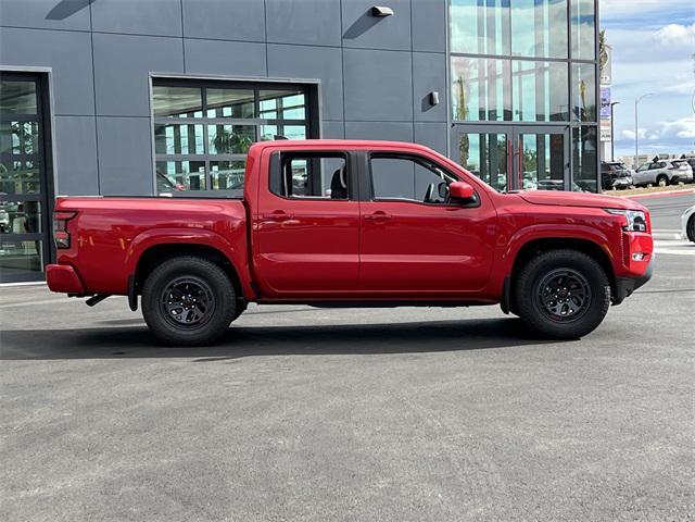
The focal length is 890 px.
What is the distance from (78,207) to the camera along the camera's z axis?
8469 mm

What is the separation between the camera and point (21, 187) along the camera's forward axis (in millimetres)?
15820

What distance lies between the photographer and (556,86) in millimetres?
21438

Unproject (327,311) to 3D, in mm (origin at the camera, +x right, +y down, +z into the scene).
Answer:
(-255, 642, 11297)

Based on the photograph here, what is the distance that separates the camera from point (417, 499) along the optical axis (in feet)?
13.9

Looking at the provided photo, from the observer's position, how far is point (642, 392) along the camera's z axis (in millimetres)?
6320

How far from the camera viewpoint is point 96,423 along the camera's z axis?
5.72 meters

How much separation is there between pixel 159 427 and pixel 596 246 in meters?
4.88

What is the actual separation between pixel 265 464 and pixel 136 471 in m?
0.69

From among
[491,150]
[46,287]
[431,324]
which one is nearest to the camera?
[431,324]

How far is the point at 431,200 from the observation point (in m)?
8.70

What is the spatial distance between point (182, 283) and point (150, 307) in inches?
15.1

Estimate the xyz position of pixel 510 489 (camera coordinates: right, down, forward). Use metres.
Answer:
(0.80, 1.12, 4.35)

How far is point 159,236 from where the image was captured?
27.6ft

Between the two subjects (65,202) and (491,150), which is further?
(491,150)

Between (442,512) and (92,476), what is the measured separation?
6.11 feet

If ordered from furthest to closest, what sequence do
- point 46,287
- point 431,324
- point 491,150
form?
1. point 491,150
2. point 46,287
3. point 431,324

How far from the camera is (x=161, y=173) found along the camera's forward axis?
16.8m

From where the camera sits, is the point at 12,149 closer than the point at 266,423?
No

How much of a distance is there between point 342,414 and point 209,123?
483 inches

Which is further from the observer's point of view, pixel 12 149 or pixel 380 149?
pixel 12 149

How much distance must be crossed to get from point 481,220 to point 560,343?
1.40 metres

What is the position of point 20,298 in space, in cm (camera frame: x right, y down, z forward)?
(-497, 57, 1348)
